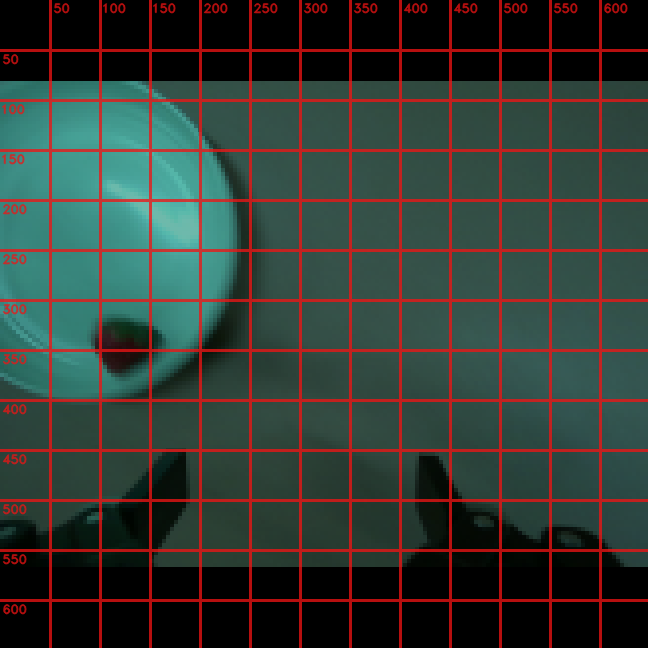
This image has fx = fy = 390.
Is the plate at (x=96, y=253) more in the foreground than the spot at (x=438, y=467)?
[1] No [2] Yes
[1]
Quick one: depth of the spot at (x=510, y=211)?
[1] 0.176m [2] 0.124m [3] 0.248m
[3]
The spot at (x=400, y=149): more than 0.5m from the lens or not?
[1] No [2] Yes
[1]
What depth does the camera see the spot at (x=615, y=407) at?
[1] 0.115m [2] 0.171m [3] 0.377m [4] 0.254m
[4]
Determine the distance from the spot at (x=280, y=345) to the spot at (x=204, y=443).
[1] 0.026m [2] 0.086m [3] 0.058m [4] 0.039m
[2]
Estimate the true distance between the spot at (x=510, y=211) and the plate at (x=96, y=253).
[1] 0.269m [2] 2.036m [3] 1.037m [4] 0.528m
[1]
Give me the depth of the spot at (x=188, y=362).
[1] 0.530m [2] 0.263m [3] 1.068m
[2]
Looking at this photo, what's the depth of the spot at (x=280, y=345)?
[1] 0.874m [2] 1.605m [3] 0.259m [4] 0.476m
[3]
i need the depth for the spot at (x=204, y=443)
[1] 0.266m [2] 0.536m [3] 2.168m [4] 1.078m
[1]
